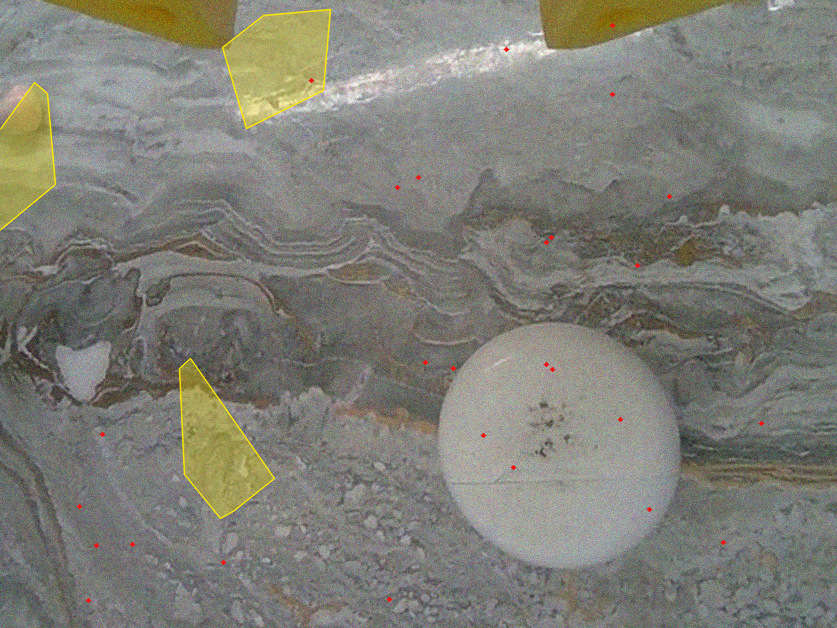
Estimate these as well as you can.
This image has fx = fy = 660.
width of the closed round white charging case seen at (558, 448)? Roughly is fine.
roughly 48 millimetres
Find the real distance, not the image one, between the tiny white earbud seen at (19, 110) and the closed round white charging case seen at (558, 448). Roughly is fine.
roughly 201 millimetres
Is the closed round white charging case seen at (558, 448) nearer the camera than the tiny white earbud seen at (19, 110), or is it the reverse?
the closed round white charging case
